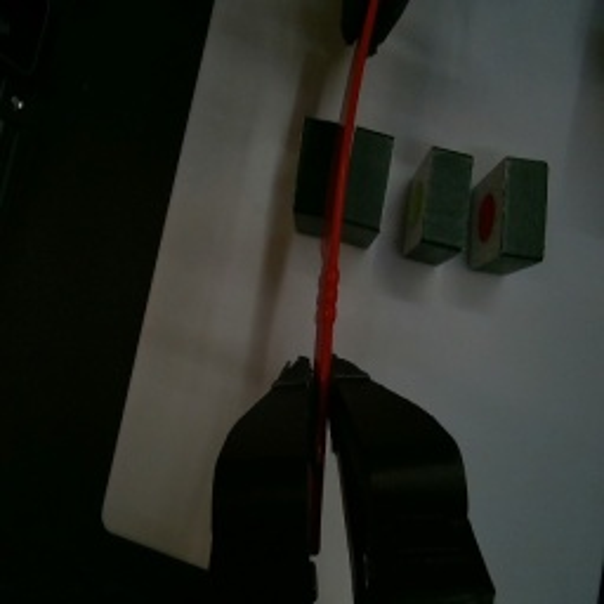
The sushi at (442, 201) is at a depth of 172 mm.
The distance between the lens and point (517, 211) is 166 mm.
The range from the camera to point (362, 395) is 95 mm.
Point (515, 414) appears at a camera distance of 203 mm.
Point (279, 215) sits 214 mm from the camera.
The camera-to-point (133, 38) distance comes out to 224 mm.
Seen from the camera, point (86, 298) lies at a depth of 215 mm.
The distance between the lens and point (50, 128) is 222 mm.
